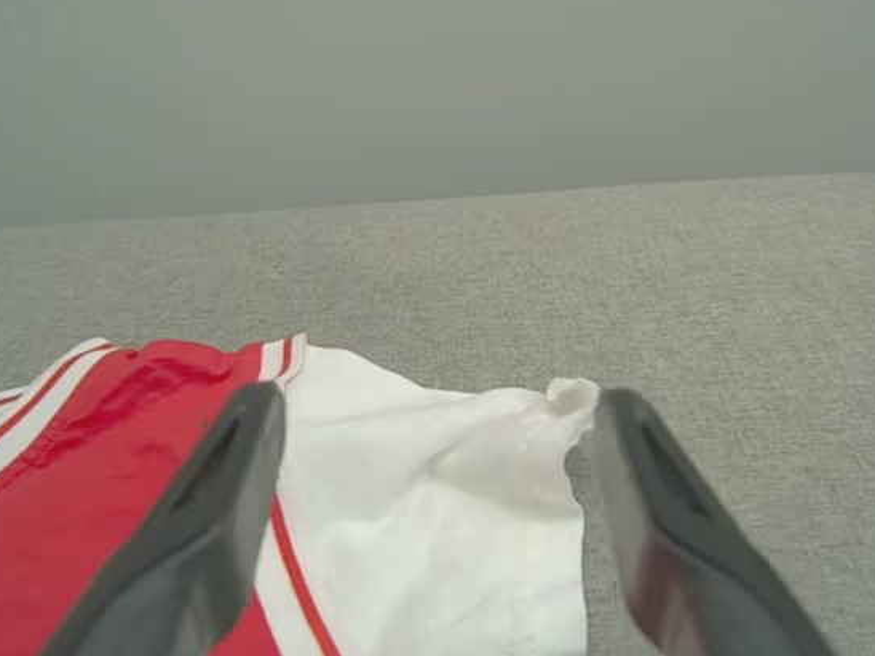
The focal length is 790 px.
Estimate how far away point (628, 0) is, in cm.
51.4
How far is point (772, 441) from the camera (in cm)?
24.5
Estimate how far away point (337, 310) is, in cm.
31.8
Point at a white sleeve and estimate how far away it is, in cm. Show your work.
Pixel: (430, 532)
Edges: (298, 570), (580, 583)
Span in the image = √((580 − 298)² + (583 − 570)²) = 282 px
True span ≈ 7.4 cm
Distance from the camera = focal length × true span / span in the image = 790 × 7.4 / 282 = 20.7 cm
